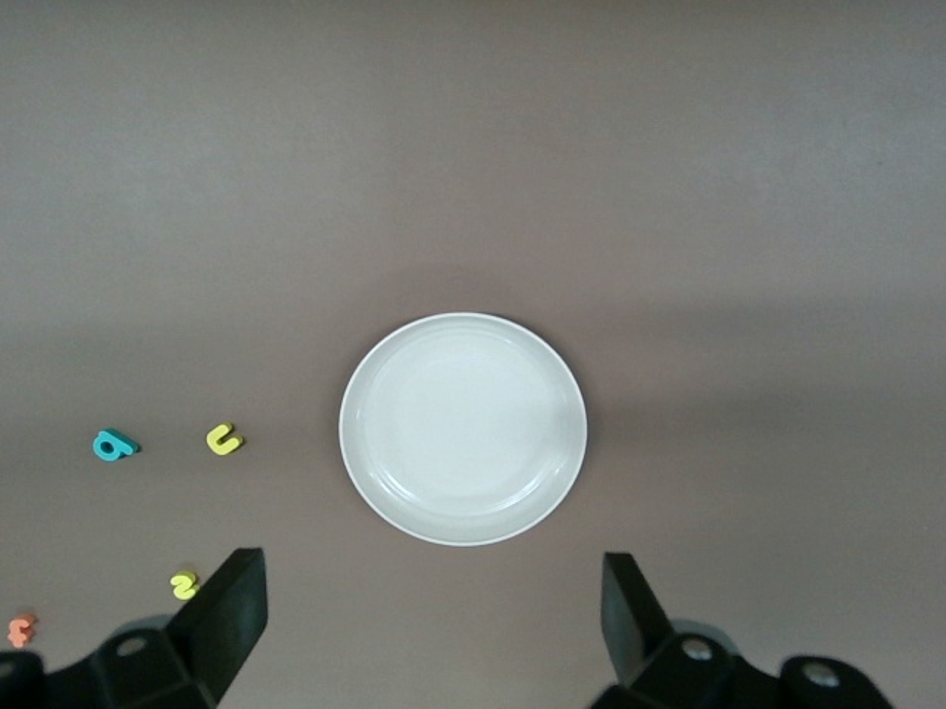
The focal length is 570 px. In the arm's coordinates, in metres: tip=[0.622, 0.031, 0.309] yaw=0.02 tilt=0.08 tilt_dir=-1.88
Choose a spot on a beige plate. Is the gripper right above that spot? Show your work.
Beige plate: at (463, 427)
Where the gripper would land: (469, 356)
Gap right in the image ≈ -0.006 m
Gap up in the image ≈ -0.061 m
Image right, in the arm's axes = (cos(yaw), sin(yaw)) = (cos(0.02), sin(0.02)) = (1.000, 0.020)
Image up, in the arm's axes = (-sin(yaw), cos(yaw)) = (-0.020, 1.000)
Move = gap right × image right + gap up × image up = -0.006 × (1.000, 0.020) + (-0.061) × (-0.020, 1.000) = (-0.005, -0.061) m
Target = tip + move = (0.622, 0.031) + (-0.005, -0.061) = (0.617, -0.030) m
Length of the move = √((-0.005)² + (-0.061)²) = 0.061 m
Lined up (within 0.02 m)? 0.061 ≥ 0.02, so no
